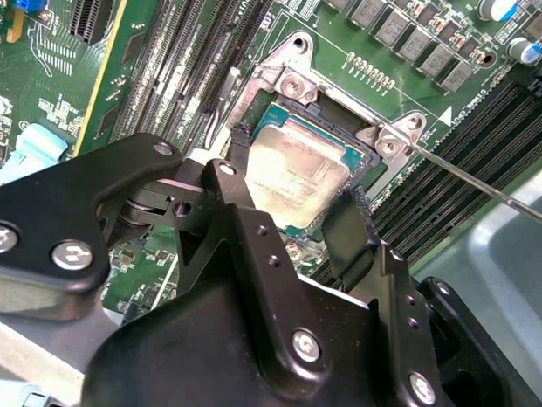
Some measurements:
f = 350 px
i need the depth for pixel (97, 134) -> 12.3 cm
Check whether the distance from the camera to pixel (204, 115) exceeds 10 cm. -> yes
Depth check: is pixel (408, 98) in front of pixel (333, 354) from the camera's point of view? -> no
So how far is pixel (46, 355) from pixel (42, 207)? -> 2.8 cm
Out of pixel (42, 207) and pixel (100, 38), which one is the farther away? -> pixel (100, 38)
What distance is pixel (46, 355) from the camera at? -> 5.4 cm
